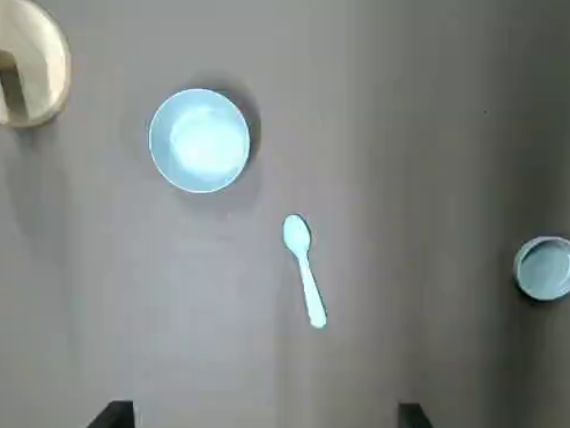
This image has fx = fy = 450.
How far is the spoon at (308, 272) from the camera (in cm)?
61.8
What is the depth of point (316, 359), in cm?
63.8
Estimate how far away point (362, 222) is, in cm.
59.5
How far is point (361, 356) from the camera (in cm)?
63.6
